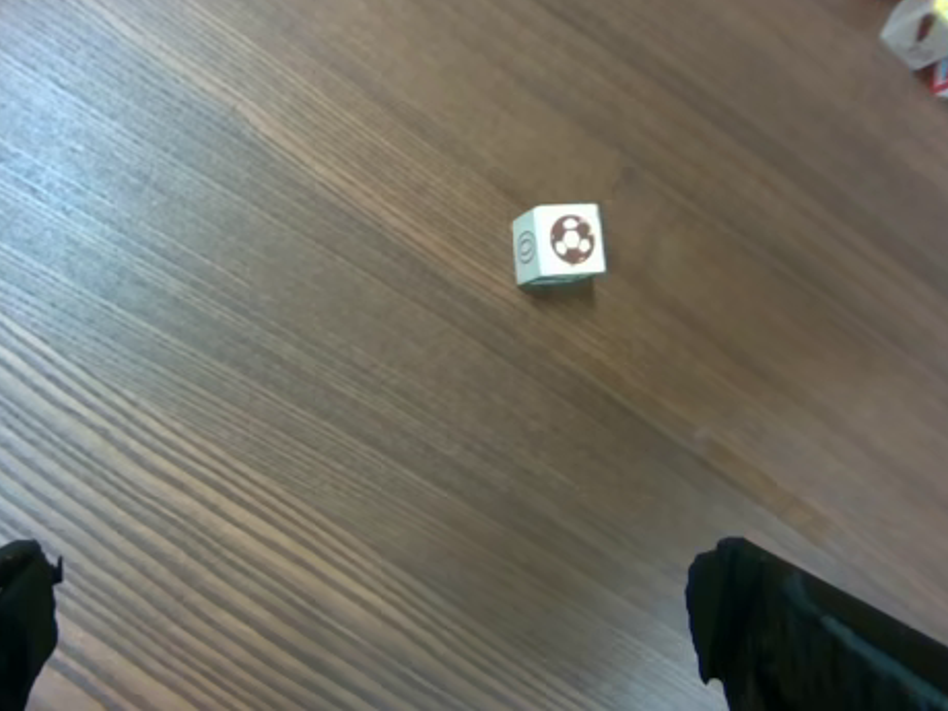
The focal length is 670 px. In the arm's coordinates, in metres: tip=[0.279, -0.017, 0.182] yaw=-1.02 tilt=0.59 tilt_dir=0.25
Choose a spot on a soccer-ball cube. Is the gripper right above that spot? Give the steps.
Soccer-ball cube: at (557, 229)
Going straight down, the gripper lands at: (289, 465)
Offset right in the picture ~ 0.109 m
Offset up in the picture ~ 0.102 m
Picture right, in the arm's axes = (cos(yaw), sin(yaw)) = (cos(-1.02), sin(-1.02)) = (0.523, -0.852)
Picture up, in the arm's axes = (-sin(yaw), cos(yaw)) = (0.852, 0.523)
Move = offset right * picture right + offset up * picture up = 0.109 * (0.523, -0.852) + 0.102 * (0.852, 0.523) = (0.144, -0.040) m
Target = tip + move = (0.279, -0.017) + (0.144, -0.040) = (0.423, -0.057) m
Distance to move = sqrt(0.144**2 + (-0.040)**2) = 0.149 m
Lined up (within 0.02 m)? 0.149 >= 0.02, so no
